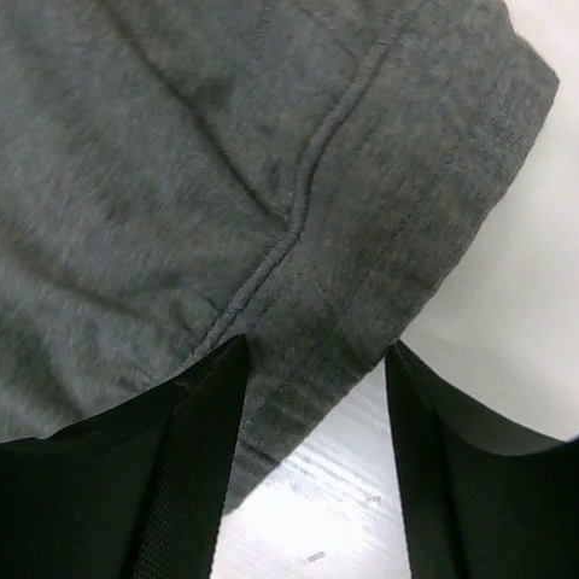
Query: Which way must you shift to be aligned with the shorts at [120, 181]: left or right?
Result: left
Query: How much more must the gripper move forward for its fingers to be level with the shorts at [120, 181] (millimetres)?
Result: approximately 40 mm
